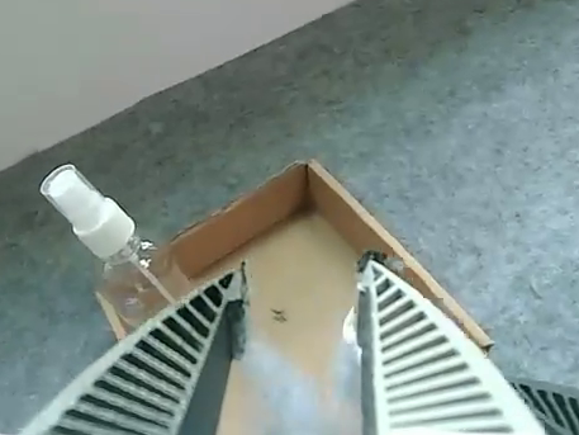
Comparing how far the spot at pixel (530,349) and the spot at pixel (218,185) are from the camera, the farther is the spot at pixel (218,185).
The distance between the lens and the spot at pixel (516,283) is 34.5 centimeters.
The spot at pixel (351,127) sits 42.8 centimeters from the camera.
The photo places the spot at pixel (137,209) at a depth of 40.8 centimeters.
